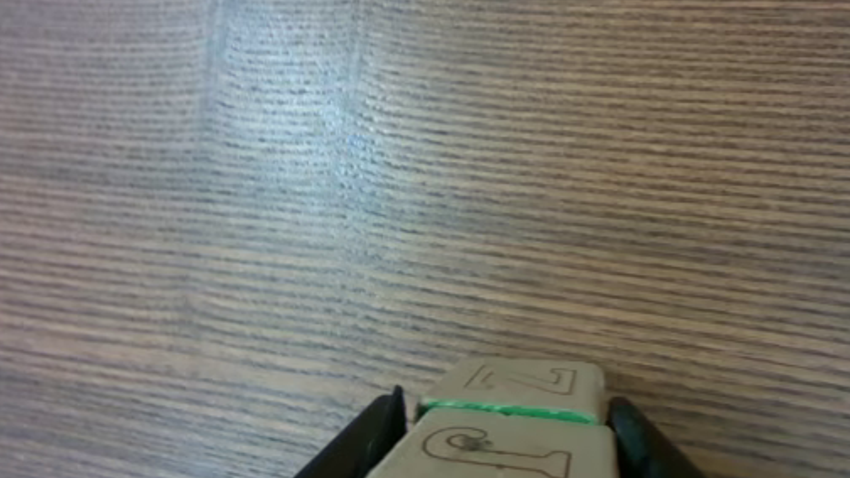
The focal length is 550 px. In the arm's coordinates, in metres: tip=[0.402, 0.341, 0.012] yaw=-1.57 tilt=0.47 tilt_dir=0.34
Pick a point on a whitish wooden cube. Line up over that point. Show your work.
Whitish wooden cube: pixel (484, 468)
Going straight down, the gripper lands at: (503, 422)
Offset right in the picture ≈ 0.003 m
Offset up in the picture ≈ 0.004 m
Picture right, in the arm's axes = (cos(yaw), sin(yaw)) = (cos(-1.57), sin(-1.57)) = (0.001, -1.000)
Picture up, in the arm's axes = (-sin(yaw), cos(yaw)) = (1.000, 0.001)
Move = offset right × picture right + offset up × picture up = 0.003 × (0.001, -1.000) + 0.004 × (1.000, 0.001) = (0.004, -0.003) m
Target = tip + move = (0.402, 0.341) + (0.004, -0.003) = (0.406, 0.338) m
Distance to move = √(0.004² + (-0.003)²) = 0.005 m
Lined up before moving (within 0.02 m)? 0.005 < 0.02, so yes
